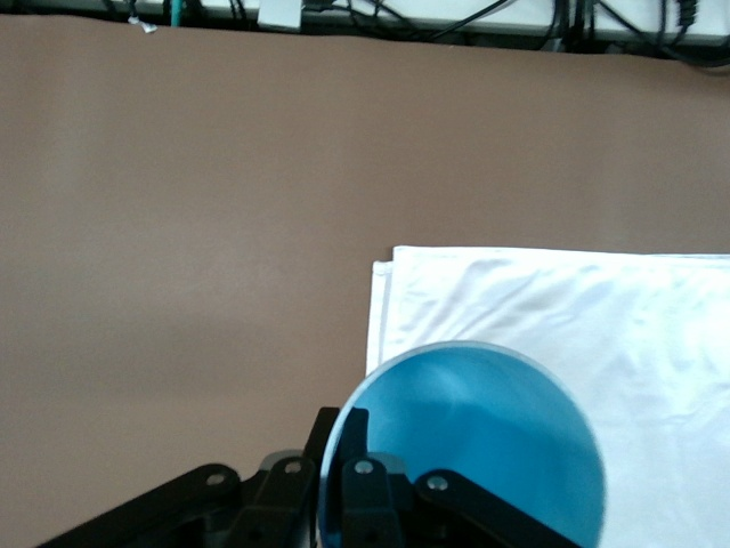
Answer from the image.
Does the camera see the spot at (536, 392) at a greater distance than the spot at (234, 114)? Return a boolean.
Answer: False
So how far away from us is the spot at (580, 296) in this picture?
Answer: Its depth is about 40.7 centimeters.
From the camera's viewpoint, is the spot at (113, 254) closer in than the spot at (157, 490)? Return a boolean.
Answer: False
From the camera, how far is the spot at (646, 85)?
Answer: Somewhere near 41.6 centimeters.
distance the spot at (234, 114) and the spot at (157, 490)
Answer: Just about 37.0 centimeters.
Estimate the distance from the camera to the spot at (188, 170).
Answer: Its depth is about 40.5 centimeters.
